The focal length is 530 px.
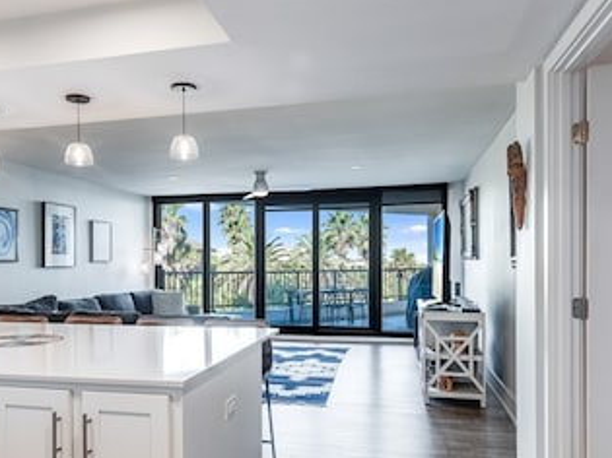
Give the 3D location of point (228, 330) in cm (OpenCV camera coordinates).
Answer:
(-43, 55, 280)

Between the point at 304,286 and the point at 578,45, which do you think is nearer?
the point at 578,45

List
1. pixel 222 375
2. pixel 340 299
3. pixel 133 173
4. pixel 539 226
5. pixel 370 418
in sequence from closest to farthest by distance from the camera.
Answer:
pixel 222 375 < pixel 539 226 < pixel 370 418 < pixel 133 173 < pixel 340 299

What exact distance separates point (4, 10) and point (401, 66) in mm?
1884

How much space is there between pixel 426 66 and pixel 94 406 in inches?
83.9

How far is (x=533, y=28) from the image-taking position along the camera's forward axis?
7.49 ft

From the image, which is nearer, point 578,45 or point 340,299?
point 578,45

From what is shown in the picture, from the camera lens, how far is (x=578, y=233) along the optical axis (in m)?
2.44

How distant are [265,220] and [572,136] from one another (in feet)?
22.6

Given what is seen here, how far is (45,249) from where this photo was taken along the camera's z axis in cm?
620

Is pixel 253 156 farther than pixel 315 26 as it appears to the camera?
Yes

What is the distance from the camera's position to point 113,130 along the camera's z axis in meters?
4.63

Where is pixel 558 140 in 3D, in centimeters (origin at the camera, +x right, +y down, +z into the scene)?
(109, -38, 247)

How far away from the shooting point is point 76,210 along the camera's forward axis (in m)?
6.96

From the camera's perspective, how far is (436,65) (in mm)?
2665

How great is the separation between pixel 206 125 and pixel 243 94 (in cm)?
165

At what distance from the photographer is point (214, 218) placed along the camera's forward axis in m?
9.31

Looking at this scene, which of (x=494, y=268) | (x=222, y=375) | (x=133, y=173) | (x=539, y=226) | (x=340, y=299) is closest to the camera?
(x=222, y=375)

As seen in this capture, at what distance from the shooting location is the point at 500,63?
2.67 metres

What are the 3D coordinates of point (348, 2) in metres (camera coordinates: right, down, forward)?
(0.14, -0.82, 2.01)

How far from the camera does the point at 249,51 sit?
7.84 feet

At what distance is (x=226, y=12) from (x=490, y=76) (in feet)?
4.92

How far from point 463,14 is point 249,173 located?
524 centimetres
